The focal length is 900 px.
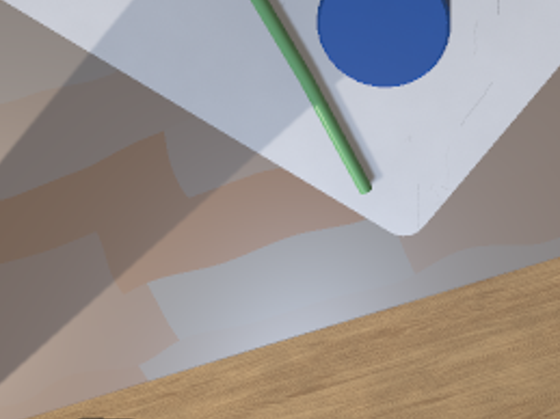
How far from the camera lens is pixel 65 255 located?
1.517 ft

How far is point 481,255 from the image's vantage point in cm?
42.3

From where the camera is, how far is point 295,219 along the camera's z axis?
16.90 inches

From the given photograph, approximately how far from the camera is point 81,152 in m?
0.429

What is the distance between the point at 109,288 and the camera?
0.469m

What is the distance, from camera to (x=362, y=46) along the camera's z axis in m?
0.297
